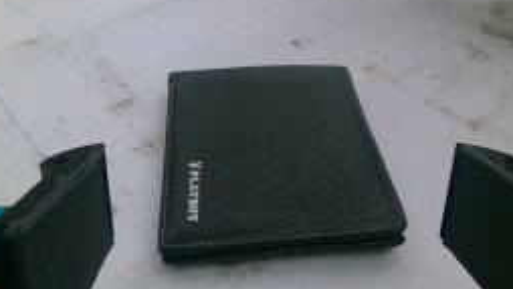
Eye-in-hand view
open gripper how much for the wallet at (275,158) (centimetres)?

9.7 cm, roughly.

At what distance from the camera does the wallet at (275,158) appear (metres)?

Close to 0.199 m.

